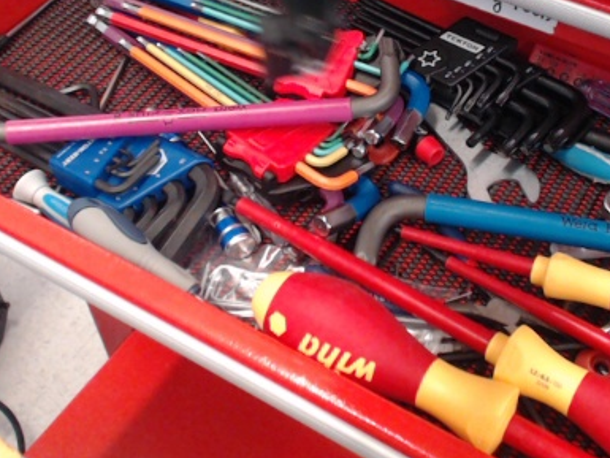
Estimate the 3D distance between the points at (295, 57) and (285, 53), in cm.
0.6
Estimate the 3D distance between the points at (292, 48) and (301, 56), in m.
0.007
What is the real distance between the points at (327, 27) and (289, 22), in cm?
2.1
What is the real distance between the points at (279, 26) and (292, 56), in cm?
1.1
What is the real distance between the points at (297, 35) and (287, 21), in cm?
1.0
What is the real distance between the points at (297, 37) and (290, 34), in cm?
0.3
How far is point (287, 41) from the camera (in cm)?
32.3
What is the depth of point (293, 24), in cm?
32.4
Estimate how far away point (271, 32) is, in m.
0.33
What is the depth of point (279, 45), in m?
0.32
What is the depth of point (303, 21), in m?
0.31
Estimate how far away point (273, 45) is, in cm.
32.4
